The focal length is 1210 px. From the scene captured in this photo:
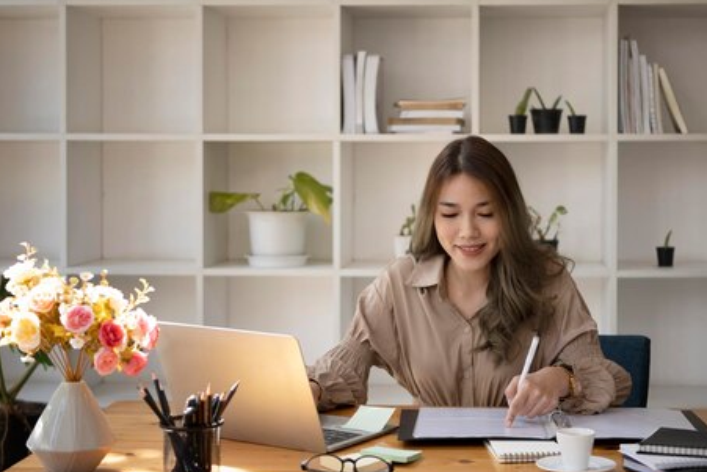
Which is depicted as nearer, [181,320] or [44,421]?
[44,421]

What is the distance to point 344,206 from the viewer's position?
406 centimetres

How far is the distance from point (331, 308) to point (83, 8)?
1.36 metres

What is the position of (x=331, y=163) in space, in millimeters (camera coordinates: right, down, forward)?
(-79, -259, 4356)

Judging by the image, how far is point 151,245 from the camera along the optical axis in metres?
4.44

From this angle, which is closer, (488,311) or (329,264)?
(488,311)

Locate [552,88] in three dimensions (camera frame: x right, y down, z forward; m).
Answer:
(0.70, -0.52, 4.30)

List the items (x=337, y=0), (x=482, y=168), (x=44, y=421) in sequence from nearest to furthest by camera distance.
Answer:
(x=44, y=421) → (x=482, y=168) → (x=337, y=0)

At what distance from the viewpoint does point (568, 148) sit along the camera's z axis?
4.31 m

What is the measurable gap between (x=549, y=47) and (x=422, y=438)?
7.58 feet

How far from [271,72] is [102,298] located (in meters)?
2.34

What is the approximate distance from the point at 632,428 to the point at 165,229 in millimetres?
2447

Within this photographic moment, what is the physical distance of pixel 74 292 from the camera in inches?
84.4

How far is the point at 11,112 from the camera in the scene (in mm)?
4406

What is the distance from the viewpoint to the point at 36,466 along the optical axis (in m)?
2.22

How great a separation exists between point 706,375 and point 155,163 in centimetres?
213

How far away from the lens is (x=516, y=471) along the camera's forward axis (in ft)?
6.99

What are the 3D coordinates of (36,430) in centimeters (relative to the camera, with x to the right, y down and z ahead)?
(-55, 34, 212)

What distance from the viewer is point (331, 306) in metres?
4.41

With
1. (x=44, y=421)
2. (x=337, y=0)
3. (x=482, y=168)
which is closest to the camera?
(x=44, y=421)

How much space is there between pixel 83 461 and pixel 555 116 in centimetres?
236

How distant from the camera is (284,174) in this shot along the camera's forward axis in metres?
4.39
